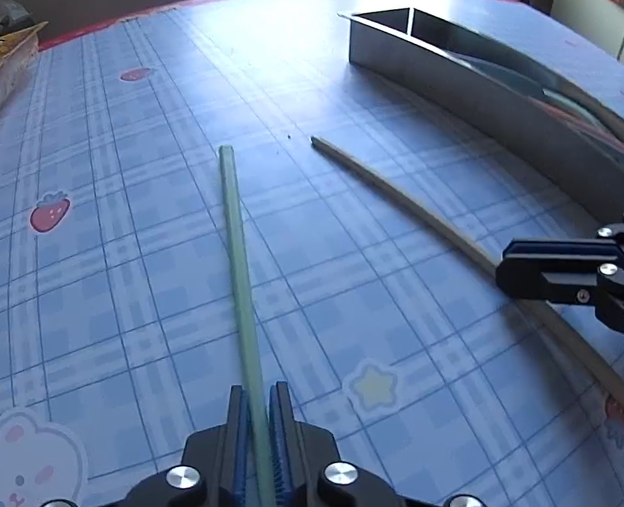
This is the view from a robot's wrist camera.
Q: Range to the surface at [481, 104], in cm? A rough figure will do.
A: Somewhere near 23 centimetres.
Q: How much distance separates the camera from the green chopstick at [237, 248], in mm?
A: I'd say 165 millimetres.
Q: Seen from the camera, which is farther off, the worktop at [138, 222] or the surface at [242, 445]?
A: My answer is the worktop at [138, 222].
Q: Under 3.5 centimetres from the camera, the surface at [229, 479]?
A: no
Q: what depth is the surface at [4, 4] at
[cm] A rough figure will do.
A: It's about 58 centimetres away.
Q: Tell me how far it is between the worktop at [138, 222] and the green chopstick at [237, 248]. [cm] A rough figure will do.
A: I'd say 5 centimetres.
